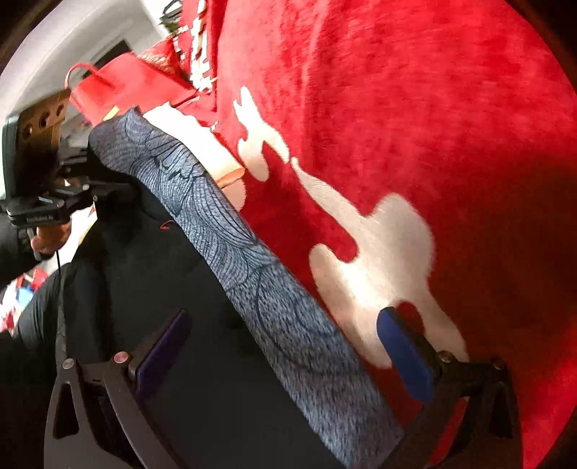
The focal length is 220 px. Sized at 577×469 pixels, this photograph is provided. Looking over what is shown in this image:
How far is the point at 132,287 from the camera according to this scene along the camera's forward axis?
164 millimetres

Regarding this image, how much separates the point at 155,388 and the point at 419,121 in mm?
146

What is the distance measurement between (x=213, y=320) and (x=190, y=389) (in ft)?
0.170

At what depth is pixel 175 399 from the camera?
0.111m

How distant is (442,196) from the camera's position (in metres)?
0.066

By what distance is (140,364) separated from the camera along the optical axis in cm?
6.3

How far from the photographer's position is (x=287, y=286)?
0.107 metres

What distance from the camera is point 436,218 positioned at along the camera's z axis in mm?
72

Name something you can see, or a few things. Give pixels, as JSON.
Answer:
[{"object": "band", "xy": [252, 260]}, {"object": "red paper bag", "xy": [119, 83]}]

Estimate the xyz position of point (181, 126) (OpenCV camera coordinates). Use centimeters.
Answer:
(-20.2, -24.0, 36.5)

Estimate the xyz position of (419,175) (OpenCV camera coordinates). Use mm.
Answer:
(54, -28, 72)

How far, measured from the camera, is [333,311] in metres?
0.125

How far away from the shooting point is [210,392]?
0.364ft

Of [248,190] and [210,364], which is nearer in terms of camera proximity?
[210,364]

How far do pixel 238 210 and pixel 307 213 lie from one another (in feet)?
0.230

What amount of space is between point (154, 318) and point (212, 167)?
7.12 inches

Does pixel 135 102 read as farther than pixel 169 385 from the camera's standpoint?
Yes
